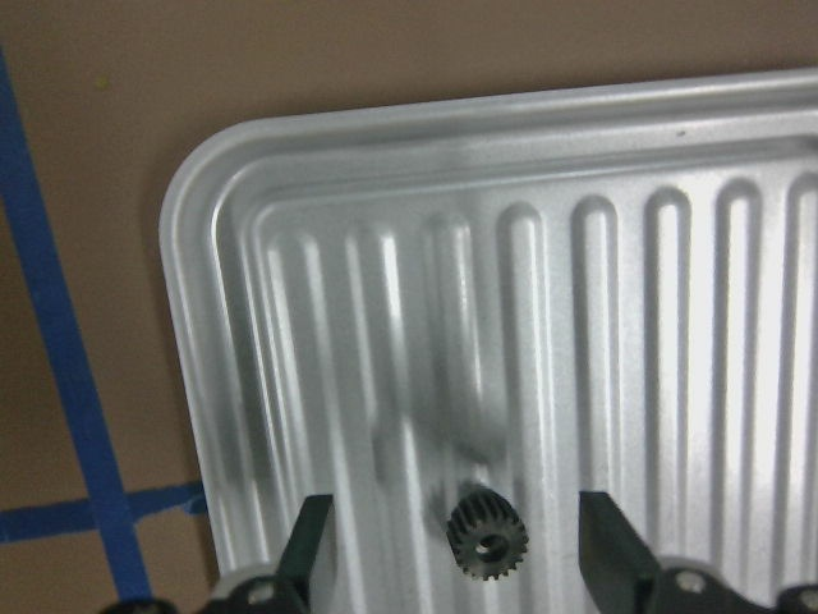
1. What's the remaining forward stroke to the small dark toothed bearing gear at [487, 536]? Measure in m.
around 0.008m
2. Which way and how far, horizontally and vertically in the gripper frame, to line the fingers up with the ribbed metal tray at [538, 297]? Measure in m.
right 0.024m, then up 0.059m
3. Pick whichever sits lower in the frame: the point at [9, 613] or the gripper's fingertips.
the point at [9, 613]
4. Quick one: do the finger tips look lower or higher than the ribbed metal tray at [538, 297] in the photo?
lower
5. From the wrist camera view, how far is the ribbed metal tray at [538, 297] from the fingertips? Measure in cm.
around 6.5cm
